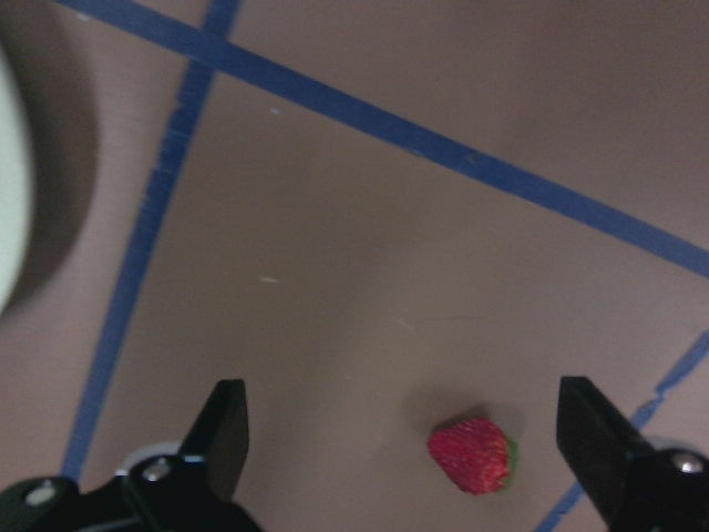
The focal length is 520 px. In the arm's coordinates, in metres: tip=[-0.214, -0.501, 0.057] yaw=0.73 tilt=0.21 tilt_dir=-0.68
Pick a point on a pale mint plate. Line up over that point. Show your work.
Pale mint plate: pixel (16, 150)
Spot straight below the gripper: (389, 301)
Gap right in the image ≈ -0.121 m
Gap up in the image ≈ 0.069 m
Image right, in the arm's axes = (cos(yaw), sin(yaw)) = (cos(0.73), sin(0.73)) = (0.745, 0.667)
Image up, in the arm's axes = (-sin(yaw), cos(yaw)) = (-0.667, 0.745)
Move = gap right × image right + gap up × image up = -0.121 × (0.745, 0.667) + 0.069 × (-0.667, 0.745) = (-0.136, -0.029) m
New position = tip + move = (-0.214, -0.501) + (-0.136, -0.029) = (-0.350, -0.530) m
Distance to move = √((-0.136)² + (-0.029)²) = 0.139 m
Lined up before the move (within 0.02 m)? 0.139 ≥ 0.02, so no
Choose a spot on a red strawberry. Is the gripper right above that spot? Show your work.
Red strawberry: pixel (473, 451)
Spot straight below the gripper: (389, 301)
Gap right in the image ≈ 0.035 m
Gap up in the image ≈ -0.063 m
Image right, in the arm's axes = (cos(yaw), sin(yaw)) = (cos(0.73), sin(0.73)) = (0.745, 0.667)
Image up, in the arm's axes = (-sin(yaw), cos(yaw)) = (-0.667, 0.745)
Move = gap right × image right + gap up × image up = 0.035 × (0.745, 0.667) + (-0.063) × (-0.667, 0.745) = (0.068, -0.024) m
New position = tip + move = (-0.214, -0.501) + (0.068, -0.024) = (-0.146, -0.525) m
Distance to move = √(0.068² + (-0.024)²) = 0.072 m
Lined up (within 0.02 m)? 0.072 ≥ 0.02, so no
